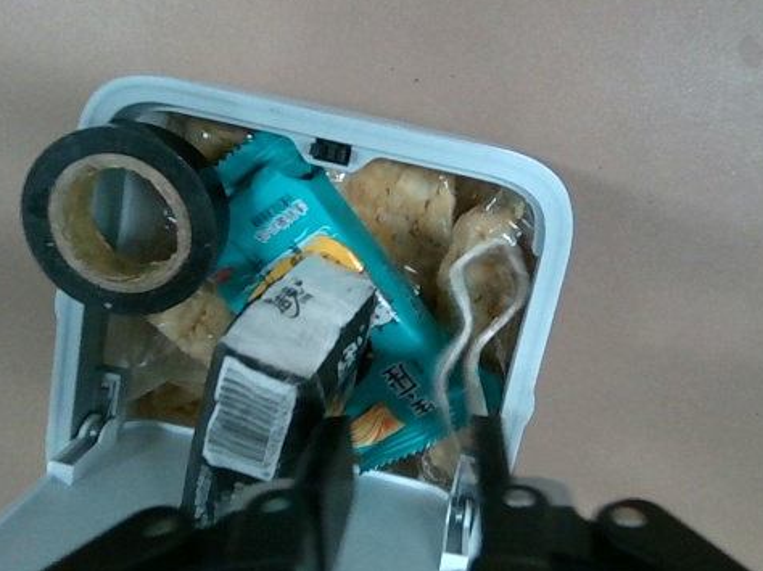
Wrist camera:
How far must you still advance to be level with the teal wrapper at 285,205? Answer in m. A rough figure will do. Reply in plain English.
In the pointing direction, the distance still to close between the jaws and the teal wrapper at 285,205 is 0.03m.

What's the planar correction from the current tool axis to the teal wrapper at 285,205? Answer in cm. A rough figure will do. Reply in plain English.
To center the teal wrapper at 285,205 on the tool axis, the gripper moves 4cm left and 6cm up.

